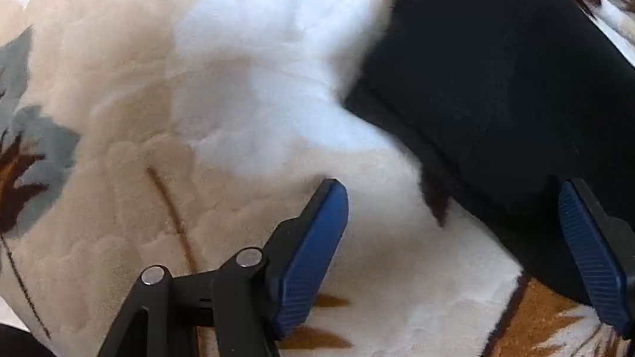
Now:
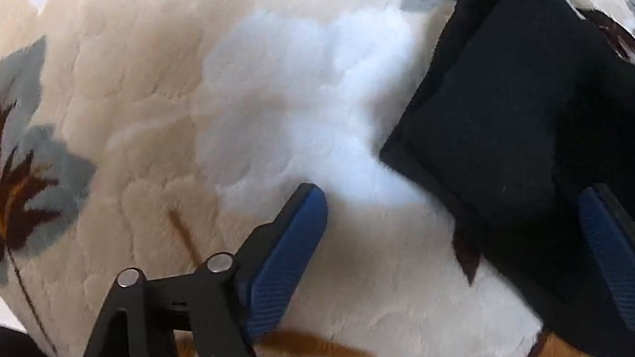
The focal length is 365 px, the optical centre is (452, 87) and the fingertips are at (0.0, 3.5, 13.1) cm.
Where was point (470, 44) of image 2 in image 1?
out of view
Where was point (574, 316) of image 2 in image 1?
[555, 263]
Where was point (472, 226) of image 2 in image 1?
[438, 168]
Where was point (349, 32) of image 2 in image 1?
out of view
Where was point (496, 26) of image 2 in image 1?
out of view
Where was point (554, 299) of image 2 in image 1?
[531, 243]
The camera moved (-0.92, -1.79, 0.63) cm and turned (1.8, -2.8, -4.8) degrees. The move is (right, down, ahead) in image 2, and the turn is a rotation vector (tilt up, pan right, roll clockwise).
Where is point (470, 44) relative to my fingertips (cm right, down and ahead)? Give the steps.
In image 1: out of view, so can't triangulate
Depth by eye ≈ 13.5 cm
Right of the camera = (x - centre x) * depth / focal length = (470 - 452) * 13.5 / 365 = 0.7 cm
Down from the camera = (y - centre y) * depth / focal length = (44 - 87) * 13.5 / 365 = -1.6 cm
From the fingertips = (right, down, depth) - fingertips = (0.7, -1.6, 13.5) - (0.0, 3.5, 13.1) = (0.7, -5.1, 0.4) cm
Between the fingers? no
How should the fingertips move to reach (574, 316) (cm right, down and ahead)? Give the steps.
In image 1: (555, 263)
Lens distortion: too large to triangulate
Depth by eye ≈ 12.3 cm
Right of the camera ≈ 5.1 cm
Down from the camera ≈ 9.5 cm
From the fingertips = (right, down, depth) - fingertips = (5.1, 9.5, 12.3) - (0.0, 3.5, 13.1) = (5.1, 6.0, -0.8) cm
Between the fingers? no
